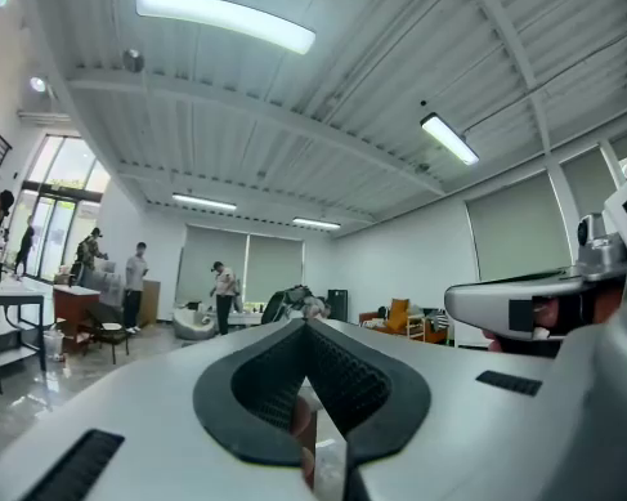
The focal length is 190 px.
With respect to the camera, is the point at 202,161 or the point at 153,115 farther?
the point at 202,161

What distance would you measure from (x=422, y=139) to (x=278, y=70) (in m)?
1.906

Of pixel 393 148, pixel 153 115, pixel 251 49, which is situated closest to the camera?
pixel 251 49

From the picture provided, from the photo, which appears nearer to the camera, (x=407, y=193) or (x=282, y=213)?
(x=407, y=193)

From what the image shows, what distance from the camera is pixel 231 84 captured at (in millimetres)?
1317

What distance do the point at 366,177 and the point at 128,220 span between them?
5.478 meters

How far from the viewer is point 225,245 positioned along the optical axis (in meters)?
4.960

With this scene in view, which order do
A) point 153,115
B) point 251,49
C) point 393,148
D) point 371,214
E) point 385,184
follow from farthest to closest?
1. point 371,214
2. point 385,184
3. point 393,148
4. point 153,115
5. point 251,49

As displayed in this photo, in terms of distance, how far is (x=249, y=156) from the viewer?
2470 millimetres

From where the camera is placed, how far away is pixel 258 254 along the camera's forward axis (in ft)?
17.727

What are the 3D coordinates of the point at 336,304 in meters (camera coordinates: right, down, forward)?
(0.671, 1.579, 5.629)

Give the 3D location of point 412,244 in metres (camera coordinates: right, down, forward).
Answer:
(2.152, -0.100, 4.000)

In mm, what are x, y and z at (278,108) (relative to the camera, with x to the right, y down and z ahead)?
(-343, -1407, 1608)

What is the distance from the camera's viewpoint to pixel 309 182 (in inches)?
127.94

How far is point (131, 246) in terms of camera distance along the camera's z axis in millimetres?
3622

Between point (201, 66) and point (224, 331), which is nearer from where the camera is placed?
point (201, 66)

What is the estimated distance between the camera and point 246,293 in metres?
5.145

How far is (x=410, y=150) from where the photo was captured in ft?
7.483

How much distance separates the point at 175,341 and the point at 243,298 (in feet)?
7.465

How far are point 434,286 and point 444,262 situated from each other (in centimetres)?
51.2

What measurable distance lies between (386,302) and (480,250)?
2.294 metres

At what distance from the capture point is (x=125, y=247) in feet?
11.583

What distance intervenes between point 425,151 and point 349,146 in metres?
1.181
